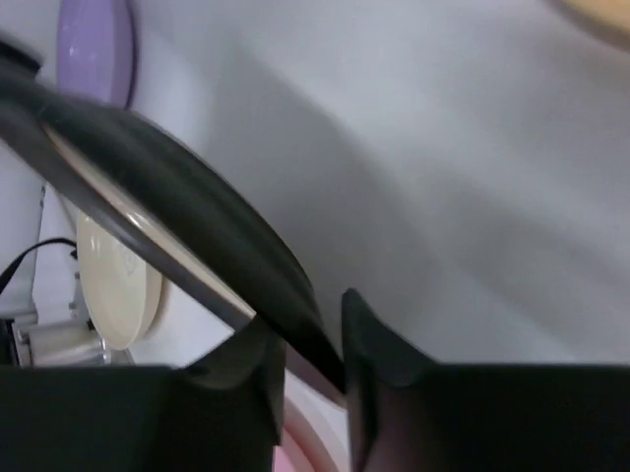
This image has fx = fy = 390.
Which is closer: the surface at (479,260), the surface at (228,33)? -> the surface at (479,260)
does the camera sit more than 0.21 m from the surface at (185,164) -> no
how far away is the surface at (362,338) from the surface at (377,89)
(in m) -> about 0.139 m
camera to the surface at (521,230) distance pls
(in m) -> about 0.150 m
closer one? the surface at (377,89) / the surface at (362,338) -> the surface at (362,338)
